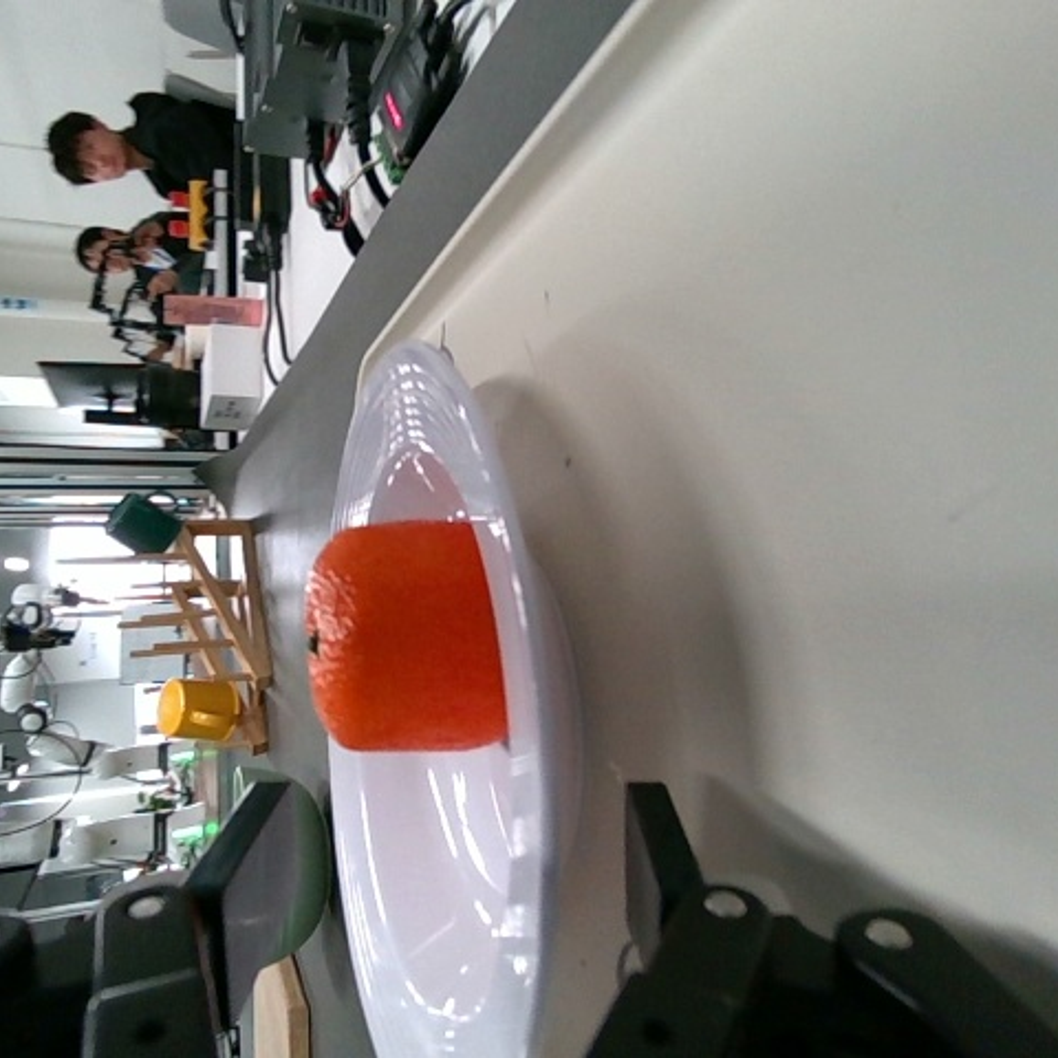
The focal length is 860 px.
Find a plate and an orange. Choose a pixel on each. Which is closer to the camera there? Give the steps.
Plate: pixel (452, 838), depth ≈ 28.2 cm
Orange: pixel (397, 616), depth ≈ 21.1 cm
Depths: 21.1 < 28.2
Closer: orange
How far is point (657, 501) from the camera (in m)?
0.180
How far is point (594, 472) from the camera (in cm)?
20.7
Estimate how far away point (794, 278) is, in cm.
14.1
